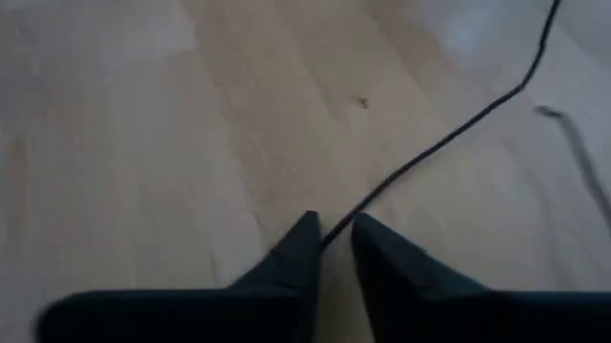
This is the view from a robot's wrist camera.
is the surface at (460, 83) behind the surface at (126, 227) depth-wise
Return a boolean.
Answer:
true
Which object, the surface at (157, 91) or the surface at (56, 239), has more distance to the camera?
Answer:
The surface at (157, 91) is deeper.
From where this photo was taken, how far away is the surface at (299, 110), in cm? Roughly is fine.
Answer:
About 12 centimetres.
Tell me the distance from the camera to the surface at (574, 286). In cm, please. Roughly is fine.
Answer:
The depth is 10 centimetres.
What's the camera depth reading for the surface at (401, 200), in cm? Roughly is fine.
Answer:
Approximately 10 centimetres.
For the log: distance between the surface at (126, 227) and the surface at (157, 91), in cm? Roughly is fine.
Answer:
approx 5 centimetres
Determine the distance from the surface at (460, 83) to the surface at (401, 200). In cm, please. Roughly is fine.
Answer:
That's roughly 6 centimetres.
